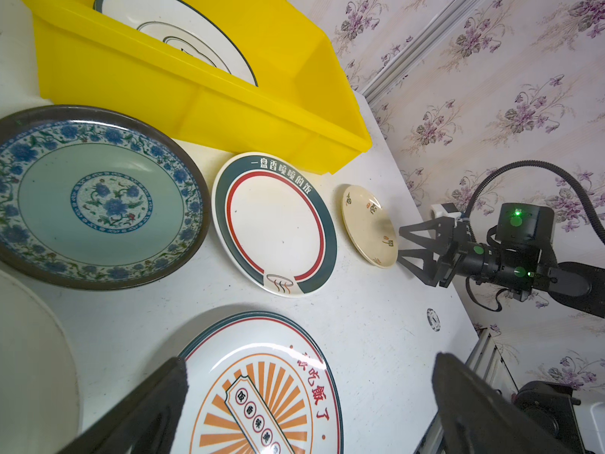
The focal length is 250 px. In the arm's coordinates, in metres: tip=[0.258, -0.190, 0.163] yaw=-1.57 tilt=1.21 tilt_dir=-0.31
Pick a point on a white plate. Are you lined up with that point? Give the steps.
White plate: pixel (16, 379)
Spot straight below the gripper: (180, 398)
Error right in the picture ≈ -0.091 m
Error up in the picture ≈ 0.004 m
Picture right, in the arm's axes = (cos(yaw), sin(yaw)) = (cos(-1.57), sin(-1.57)) = (0.001, -1.000)
Picture up, in the arm's axes = (-sin(yaw), cos(yaw)) = (1.000, 0.001)
Move = error right * picture right + error up * picture up = -0.091 * (0.001, -1.000) + 0.004 * (1.000, 0.001) = (0.004, 0.091) m
Target = tip + move = (0.258, -0.190) + (0.004, 0.091) = (0.262, -0.099) m
Length of the move = sqrt(0.004^2 + 0.091^2) = 0.091 m
Lined up (within 0.02 m)? 0.091 >= 0.02, so no
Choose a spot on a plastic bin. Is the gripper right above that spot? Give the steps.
Plastic bin: pixel (104, 65)
Spot straight below the gripper: (180, 398)
Error right in the picture ≈ -0.130 m
Error up in the picture ≈ 0.185 m
Picture right, in the arm's axes = (cos(yaw), sin(yaw)) = (cos(-1.57), sin(-1.57)) = (0.001, -1.000)
Picture up, in the arm's axes = (-sin(yaw), cos(yaw)) = (1.000, 0.001)
Move = error right * picture right + error up * picture up = -0.130 * (0.001, -1.000) + 0.185 * (1.000, 0.001) = (0.185, 0.130) m
Target = tip + move = (0.258, -0.190) + (0.185, 0.130) = (0.443, -0.060) m
Length of the move = sqrt(0.185^2 + 0.130^2) = 0.226 m
Lined up (within 0.02 m)? 0.226 >= 0.02, so no
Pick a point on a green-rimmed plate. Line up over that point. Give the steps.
Green-rimmed plate: pixel (275, 229)
Spot straight below the gripper: (180, 398)
Error right in the picture ≈ 0.062 m
Error up in the picture ≈ 0.165 m
Picture right, in the arm's axes = (cos(yaw), sin(yaw)) = (cos(-1.57), sin(-1.57)) = (0.001, -1.000)
Picture up, in the arm's axes = (-sin(yaw), cos(yaw)) = (1.000, 0.001)
Move = error right * picture right + error up * picture up = 0.062 * (0.001, -1.000) + 0.165 * (1.000, 0.001) = (0.165, -0.062) m
Target = tip + move = (0.258, -0.190) + (0.165, -0.062) = (0.423, -0.252) m
Length of the move = sqrt(0.165^2 + (-0.062)^2) = 0.176 m
Lined up to begin with (within 0.02 m)? 0.176 >= 0.02, so no
